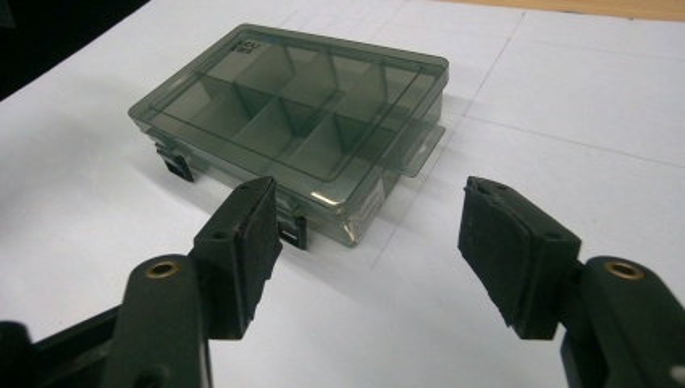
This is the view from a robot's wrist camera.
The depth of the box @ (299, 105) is 240mm.
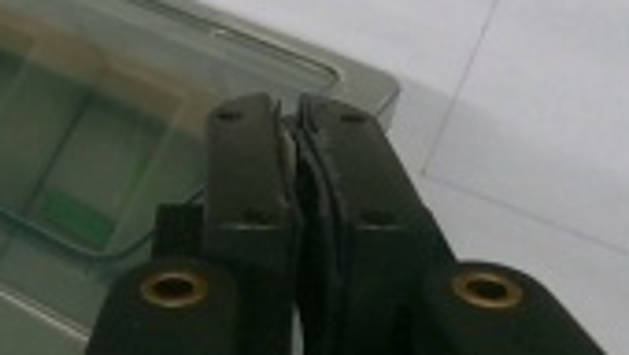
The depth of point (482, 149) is 247mm.
